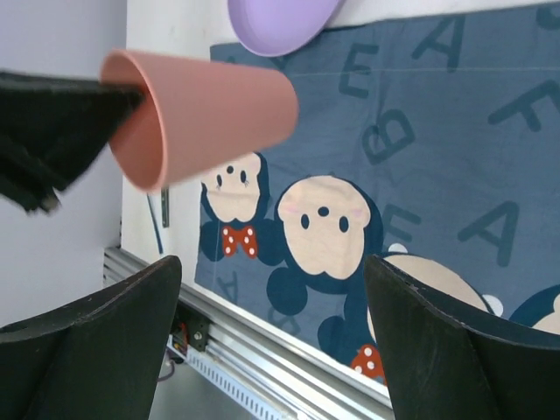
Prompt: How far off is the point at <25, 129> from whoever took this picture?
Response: 198 mm.

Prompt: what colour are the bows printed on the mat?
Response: red with white dots

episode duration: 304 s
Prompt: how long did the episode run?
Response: The episode ran for 304 s.

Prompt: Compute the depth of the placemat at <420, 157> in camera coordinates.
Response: 363 mm.

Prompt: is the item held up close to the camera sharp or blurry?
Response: somewhat blurry

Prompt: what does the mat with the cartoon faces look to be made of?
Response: fabric or cloth

